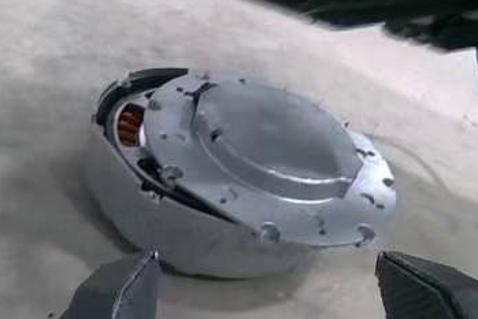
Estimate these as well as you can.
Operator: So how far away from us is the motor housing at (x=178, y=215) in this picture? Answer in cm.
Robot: 15.0 centimetres
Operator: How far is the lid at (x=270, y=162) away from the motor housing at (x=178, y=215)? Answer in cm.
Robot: 3.3 centimetres
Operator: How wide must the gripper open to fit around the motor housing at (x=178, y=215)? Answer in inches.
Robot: 3.9 inches
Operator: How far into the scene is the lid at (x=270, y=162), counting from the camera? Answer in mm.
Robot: 161 millimetres
